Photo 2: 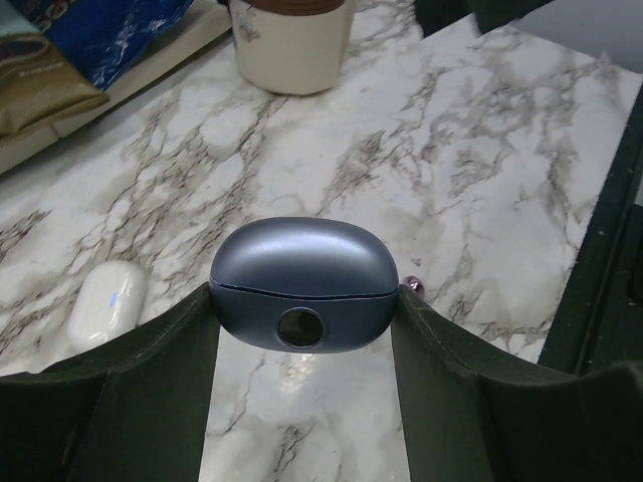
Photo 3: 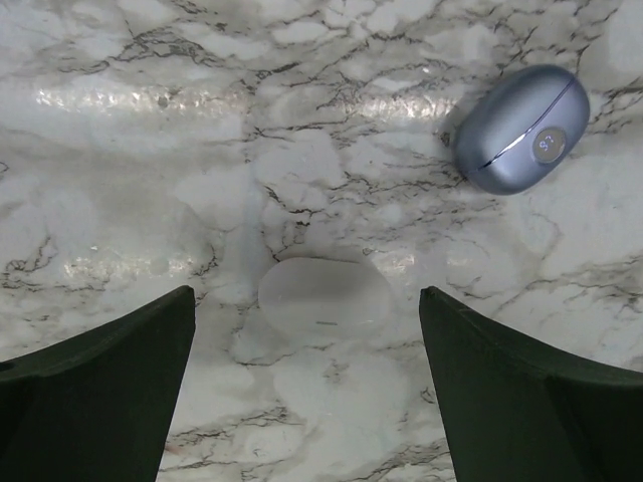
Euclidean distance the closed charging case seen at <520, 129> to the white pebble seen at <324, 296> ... 12.4 centimetres.
